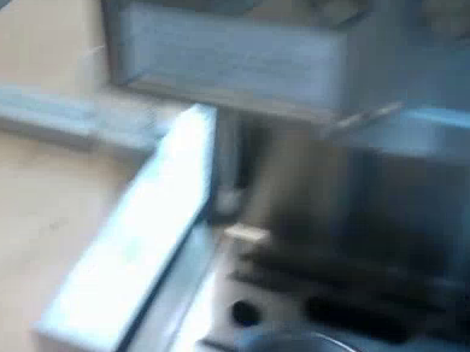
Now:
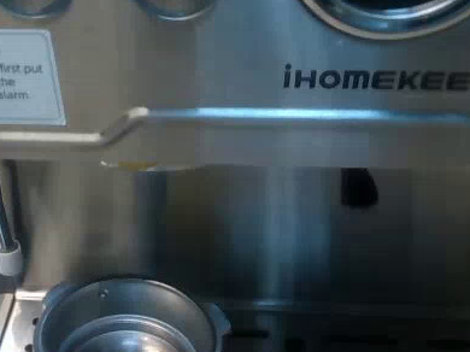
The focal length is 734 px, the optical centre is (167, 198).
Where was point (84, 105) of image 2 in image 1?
[353, 93]
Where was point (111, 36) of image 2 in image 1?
[389, 47]
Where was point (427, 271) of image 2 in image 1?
out of view
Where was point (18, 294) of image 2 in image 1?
[227, 231]
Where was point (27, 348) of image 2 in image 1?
[229, 275]
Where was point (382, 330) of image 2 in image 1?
out of view
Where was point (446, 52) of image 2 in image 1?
out of view
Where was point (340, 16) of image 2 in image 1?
out of view
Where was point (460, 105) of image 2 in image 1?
out of view
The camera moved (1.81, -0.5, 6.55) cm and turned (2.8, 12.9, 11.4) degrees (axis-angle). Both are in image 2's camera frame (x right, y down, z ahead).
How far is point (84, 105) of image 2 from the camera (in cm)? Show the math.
Match in image 1: (353, 93)
Lens distortion: small
With the camera's turn undone = (353, 93) rotated by (-2.8, -12.9, -11.4) degrees = (164, 114)
Disparity in x = 164 - 84 = 80 px
Pixels from centre = 164 - 167 = -3 px
Depth = (focal length * move right - pixels from centre * move ahead) / disparity = (734 * 1.81 - (-3) * 6.55) / 80 = (1328.54 - (-19.65)) / 80 = 1348.19 / 80 = 16.9 cm
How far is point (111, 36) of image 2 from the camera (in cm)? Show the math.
Match in image 1: (389, 47)
Lens distortion: small
With the camera's turn undone = (389, 47) rotated by (-2.8, -12.9, -11.4) degrees = (188, 66)
Disparity in x = 188 - 111 = 77 px
Pixels from centre = 188 - 167 = 21 px
Depth = (focal length * move right - pixels from centre * move ahead) / disparity = (734 * 1.81 - 21 * 6.55) / 77 = (1328.54 - 137.55) / 77 = 1190.99 / 77 = 15.5 cm
